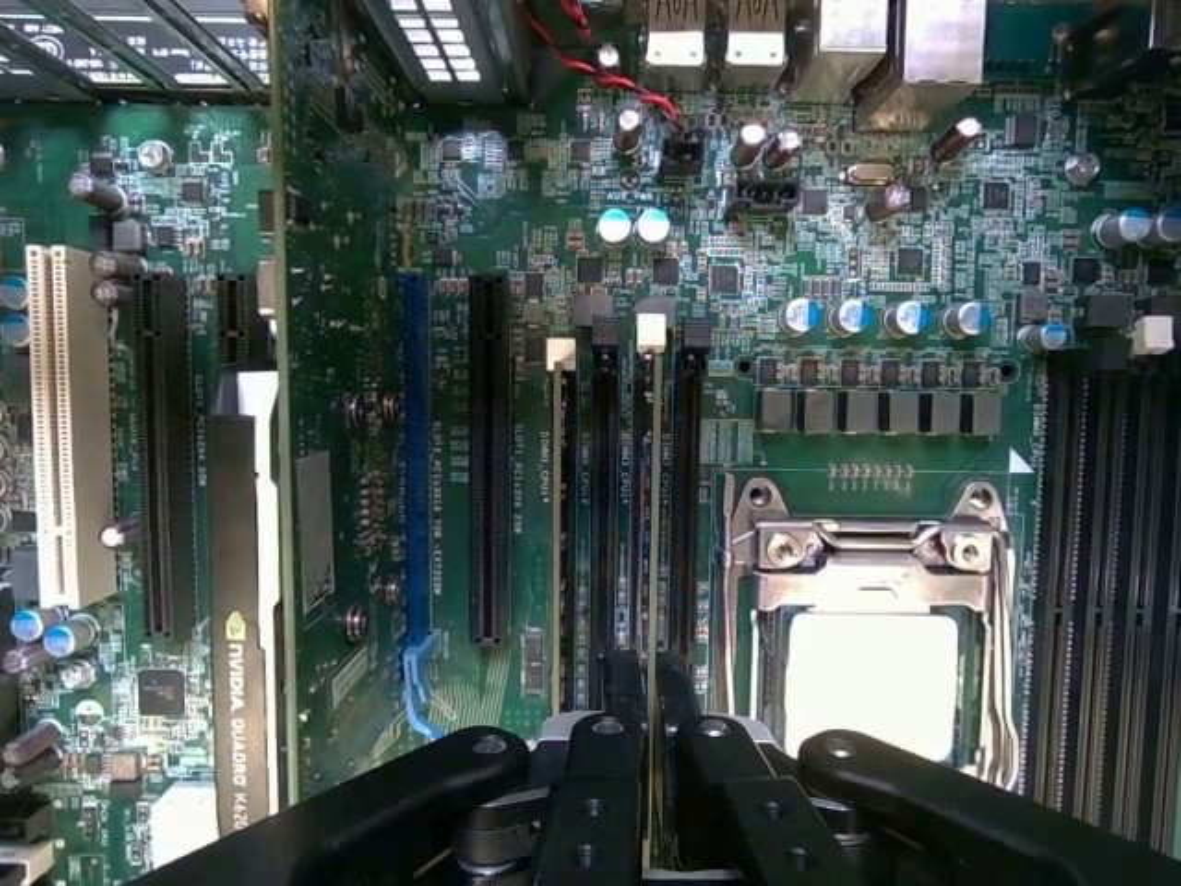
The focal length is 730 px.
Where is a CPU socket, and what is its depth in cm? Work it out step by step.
Pixel: (868, 645)
Endpoints: (723, 627), (1013, 635)
Apparent size = √((1013 - 723)² + (635 - 627)²) = 290 px
True size ≈ 7.4 cm
Depth = focal length × true size / apparent size = 730 × 7.4 / 290 = 18.6 cm
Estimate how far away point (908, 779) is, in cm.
9.4
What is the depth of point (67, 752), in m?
0.190
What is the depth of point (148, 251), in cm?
18.1
